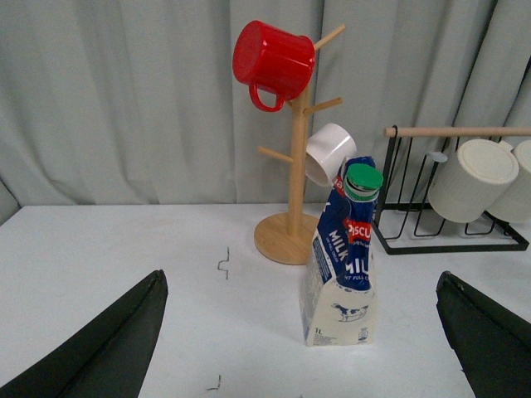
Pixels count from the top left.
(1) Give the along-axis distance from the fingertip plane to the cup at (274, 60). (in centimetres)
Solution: 29.2 centimetres
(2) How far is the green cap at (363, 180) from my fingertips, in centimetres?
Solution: 18.3 centimetres
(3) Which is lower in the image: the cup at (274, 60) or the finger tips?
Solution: the finger tips
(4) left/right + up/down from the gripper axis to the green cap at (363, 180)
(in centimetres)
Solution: right 7.0 centimetres, then down 4.7 centimetres
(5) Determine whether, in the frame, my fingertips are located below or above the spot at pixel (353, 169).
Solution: below
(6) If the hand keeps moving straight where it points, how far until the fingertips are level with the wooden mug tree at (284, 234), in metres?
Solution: 0.345 metres
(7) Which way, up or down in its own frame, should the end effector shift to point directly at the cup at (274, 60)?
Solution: up
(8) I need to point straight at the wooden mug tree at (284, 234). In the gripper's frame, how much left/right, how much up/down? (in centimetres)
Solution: right 2.2 centimetres, then down 22.9 centimetres
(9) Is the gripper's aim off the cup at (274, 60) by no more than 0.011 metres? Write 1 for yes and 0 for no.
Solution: 0
